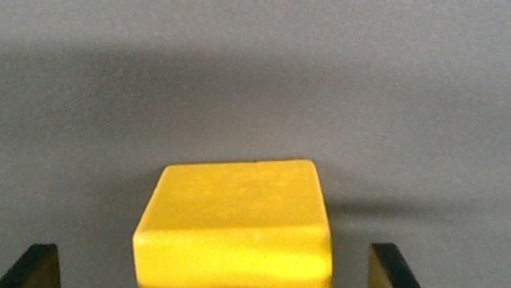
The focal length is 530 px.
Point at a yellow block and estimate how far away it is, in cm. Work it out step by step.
Pixel: (232, 238)
Endpoints: (139, 283), (329, 278)
Apparent size = sqrt((329 - 139)^2 + (283 - 278)^2) = 190 px
Real size ≈ 4.5 cm
Depth = focal length * real size / apparent size = 530 * 4.5 / 190 = 12.6 cm
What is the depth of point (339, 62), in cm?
16.8
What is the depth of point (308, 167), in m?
0.17
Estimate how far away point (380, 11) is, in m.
0.17
